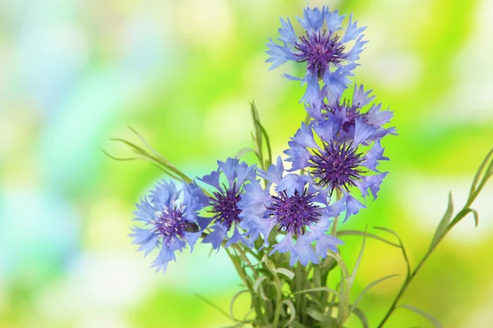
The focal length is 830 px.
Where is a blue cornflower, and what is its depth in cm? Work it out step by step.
Position in the image: (288, 215)
Opposite edges: (251, 179), (336, 251)
Size in pixels = √((336 − 251)² + (251 − 179)²) = 111 px
True size ≈ 4.2 cm
Distance from the camera = focal length × true size / size in pixels = 830 × 4.2 / 111 = 31.4 cm
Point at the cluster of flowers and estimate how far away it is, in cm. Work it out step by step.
Position in the image: (308, 154)
Opposite edges: (163, 270), (365, 41)
Size in pixels = √((365 − 163)² + (270 − 41)²) = 305 px
True size ≈ 11.8 cm
Distance from the camera = focal length × true size / size in pixels = 830 × 11.8 / 305 = 32.1 cm
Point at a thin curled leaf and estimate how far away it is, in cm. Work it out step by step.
Position in the image: (151, 157)
Opposite edges: (112, 138), (191, 180)
Size in pixels = √((191 − 112)² + (180 − 138)²) = 89 px
True size ≈ 3.8 cm
Distance from the camera = focal length × true size / size in pixels = 830 × 3.8 / 89 = 35.4 cm
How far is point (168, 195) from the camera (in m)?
0.330
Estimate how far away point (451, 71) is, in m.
0.473
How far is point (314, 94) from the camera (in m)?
0.318
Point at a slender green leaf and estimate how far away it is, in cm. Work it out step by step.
Position in the image: (367, 235)
Opposite edges: (338, 231), (399, 245)
Size in pixels = √((399 − 338)² + (245 − 231)²) = 63 px
True size ≈ 2.7 cm
Distance from the camera = focal length × true size / size in pixels = 830 × 2.7 / 63 = 35.6 cm
